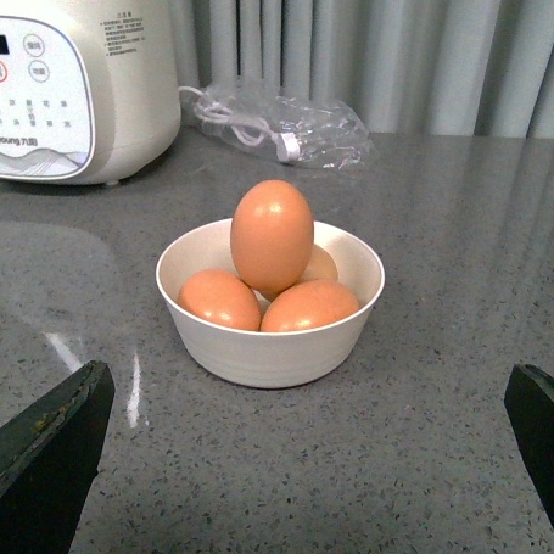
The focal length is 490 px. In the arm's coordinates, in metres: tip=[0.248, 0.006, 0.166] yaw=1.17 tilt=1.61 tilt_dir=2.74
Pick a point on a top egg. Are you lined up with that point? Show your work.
Top egg: at (270, 238)
Going straight down, the gripper lands: below the image
Gap right in the image ≈ -0.005 m
Gap up in the image ≈ 0.133 m
Image right, in the arm's axes = (cos(yaw), sin(yaw)) = (cos(1.17), sin(1.17)) = (0.390, 0.921)
Image up, in the arm's axes = (-sin(yaw), cos(yaw)) = (-0.921, 0.390)
Move = gap right · image right + gap up · image up = -0.005 · (0.390, 0.921) + 0.133 · (-0.921, 0.390) = (-0.124, 0.047) m
New position = tip + move = (0.248, 0.006) + (-0.124, 0.047) = (0.124, 0.053) m
Length of the move = √((-0.124)² + 0.047²) = 0.133 m
Lined up (within 0.02 m)? 0.133 ≥ 0.02, so no
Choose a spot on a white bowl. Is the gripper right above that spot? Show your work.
White bowl: at (268, 346)
Going straight down, the gripper lands: below the image
Gap right in the image ≈ -0.008 m
Gap up in the image ≈ 0.092 m
Image right, in the arm's axes = (cos(yaw), sin(yaw)) = (cos(1.17), sin(1.17)) = (0.390, 0.921)
Image up, in the arm's axes = (-sin(yaw), cos(yaw)) = (-0.921, 0.390)
Move = gap right · image right + gap up · image up = -0.008 · (0.390, 0.921) + 0.092 · (-0.921, 0.390) = (-0.088, 0.029) m
New position = tip + move = (0.248, 0.006) + (-0.088, 0.029) = (0.160, 0.035) m
Length of the move = √((-0.088)² + 0.029²) = 0.093 m
Lined up (within 0.02 m)? 0.093 ≥ 0.02, so no
